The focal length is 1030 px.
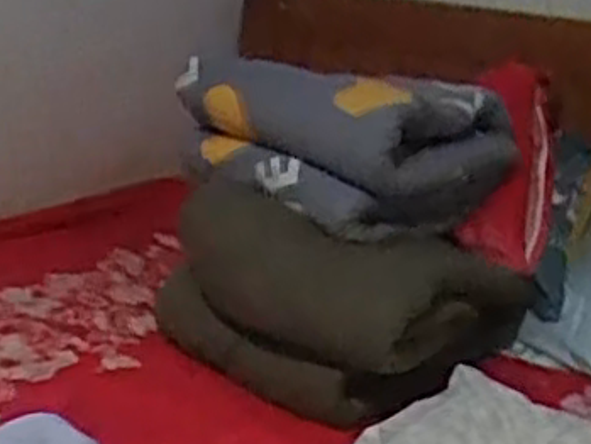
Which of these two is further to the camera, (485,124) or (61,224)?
(61,224)

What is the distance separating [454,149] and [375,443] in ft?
1.64

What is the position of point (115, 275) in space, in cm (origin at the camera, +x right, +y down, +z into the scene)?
(-34.6, 10.3, 197.3)

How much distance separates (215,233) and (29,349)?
0.36 metres

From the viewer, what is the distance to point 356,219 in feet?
5.17

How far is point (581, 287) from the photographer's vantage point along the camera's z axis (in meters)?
1.76

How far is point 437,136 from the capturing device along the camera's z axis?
1.63 metres

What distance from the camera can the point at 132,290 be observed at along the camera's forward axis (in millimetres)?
1930

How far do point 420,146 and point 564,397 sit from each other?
0.45 metres

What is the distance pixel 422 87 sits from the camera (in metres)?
1.64

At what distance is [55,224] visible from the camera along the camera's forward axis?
2.21 m

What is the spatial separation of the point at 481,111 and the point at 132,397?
72.7 cm

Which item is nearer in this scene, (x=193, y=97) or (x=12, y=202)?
(x=193, y=97)

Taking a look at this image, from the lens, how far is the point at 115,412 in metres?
1.55

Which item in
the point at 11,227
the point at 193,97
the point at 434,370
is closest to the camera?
the point at 434,370

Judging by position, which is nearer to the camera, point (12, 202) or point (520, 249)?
point (520, 249)

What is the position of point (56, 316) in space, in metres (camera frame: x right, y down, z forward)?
(-0.418, 0.165, 1.789)

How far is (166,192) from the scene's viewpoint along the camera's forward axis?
2468 millimetres

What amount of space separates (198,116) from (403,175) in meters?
0.38

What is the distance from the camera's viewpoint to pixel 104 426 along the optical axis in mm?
1512

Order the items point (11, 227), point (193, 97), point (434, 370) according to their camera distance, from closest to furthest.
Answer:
point (434, 370) < point (193, 97) < point (11, 227)

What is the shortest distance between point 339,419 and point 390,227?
1.055 feet

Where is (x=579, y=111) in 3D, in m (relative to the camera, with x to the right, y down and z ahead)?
(0.502, -0.196, 1.849)
